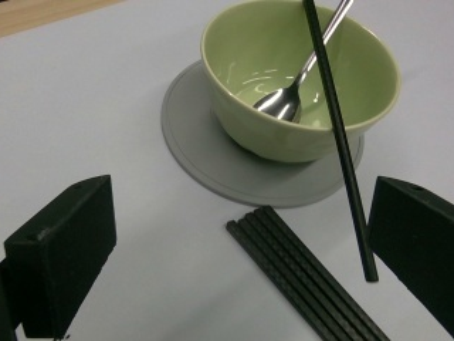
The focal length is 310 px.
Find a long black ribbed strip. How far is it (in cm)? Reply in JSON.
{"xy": [304, 277], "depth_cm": 17.8}
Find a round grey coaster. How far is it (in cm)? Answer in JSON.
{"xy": [197, 134], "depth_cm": 22.8}
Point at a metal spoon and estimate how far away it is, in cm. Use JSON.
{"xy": [283, 100], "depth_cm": 21.0}
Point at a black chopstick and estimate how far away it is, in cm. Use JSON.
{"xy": [339, 142], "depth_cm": 14.9}
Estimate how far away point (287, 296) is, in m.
0.173
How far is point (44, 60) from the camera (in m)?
0.265
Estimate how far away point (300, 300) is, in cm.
17.2
